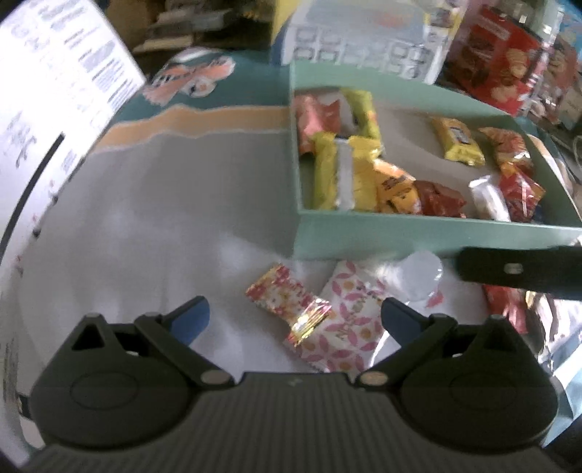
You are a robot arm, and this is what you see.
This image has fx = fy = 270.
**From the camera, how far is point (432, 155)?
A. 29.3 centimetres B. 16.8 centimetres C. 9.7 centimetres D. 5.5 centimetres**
A

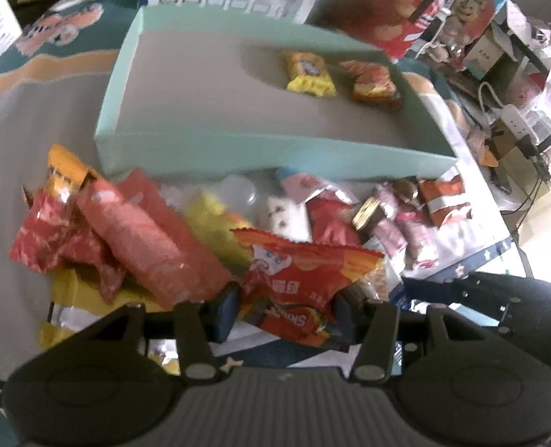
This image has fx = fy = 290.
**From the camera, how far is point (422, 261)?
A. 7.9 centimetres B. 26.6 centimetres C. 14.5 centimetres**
B

